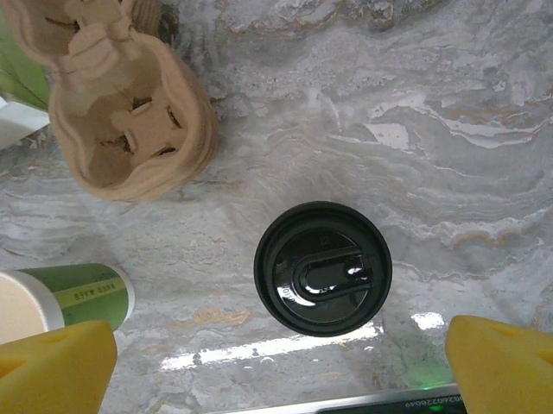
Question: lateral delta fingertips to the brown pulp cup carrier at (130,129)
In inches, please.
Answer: 4.8 inches left

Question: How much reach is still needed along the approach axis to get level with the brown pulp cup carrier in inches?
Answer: 8.1 inches

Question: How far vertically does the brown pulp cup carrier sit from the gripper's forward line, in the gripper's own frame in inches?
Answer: 0.5 inches up

